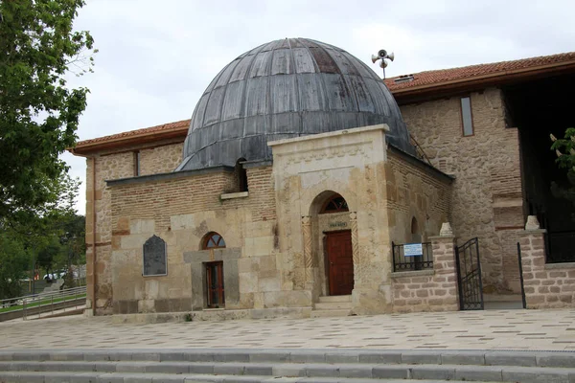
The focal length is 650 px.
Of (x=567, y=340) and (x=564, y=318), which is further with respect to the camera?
(x=564, y=318)

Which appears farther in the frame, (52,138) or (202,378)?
(52,138)

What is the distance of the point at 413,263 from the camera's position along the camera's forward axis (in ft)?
47.6

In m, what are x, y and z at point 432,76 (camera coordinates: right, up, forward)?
(4.76, 3.79, 21.45)

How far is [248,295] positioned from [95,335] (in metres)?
3.70

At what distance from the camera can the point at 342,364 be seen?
26.7 feet

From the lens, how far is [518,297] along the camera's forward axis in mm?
18344

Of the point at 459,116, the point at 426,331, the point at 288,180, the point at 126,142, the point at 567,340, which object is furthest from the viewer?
the point at 126,142

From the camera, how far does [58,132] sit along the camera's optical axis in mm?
12859

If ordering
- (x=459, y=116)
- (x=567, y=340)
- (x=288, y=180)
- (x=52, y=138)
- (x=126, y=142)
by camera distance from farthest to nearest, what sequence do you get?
(x=126, y=142) → (x=459, y=116) → (x=288, y=180) → (x=52, y=138) → (x=567, y=340)

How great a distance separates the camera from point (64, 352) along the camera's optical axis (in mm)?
10492

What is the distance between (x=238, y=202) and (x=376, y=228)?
3.61 metres

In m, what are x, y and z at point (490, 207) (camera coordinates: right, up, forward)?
(6.05, -0.47, 19.52)

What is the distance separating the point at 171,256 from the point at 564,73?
39.8 ft

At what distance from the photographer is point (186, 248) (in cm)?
1666

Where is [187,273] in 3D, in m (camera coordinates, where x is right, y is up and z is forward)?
(-2.54, -2.08, 16.61)

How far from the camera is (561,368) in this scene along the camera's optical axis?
6824mm

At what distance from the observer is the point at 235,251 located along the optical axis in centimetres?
1614

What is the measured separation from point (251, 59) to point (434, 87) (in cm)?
564

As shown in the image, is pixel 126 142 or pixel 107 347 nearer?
pixel 107 347

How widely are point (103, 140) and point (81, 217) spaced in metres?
31.3

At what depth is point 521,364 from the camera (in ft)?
23.1

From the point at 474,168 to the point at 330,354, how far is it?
1294 cm
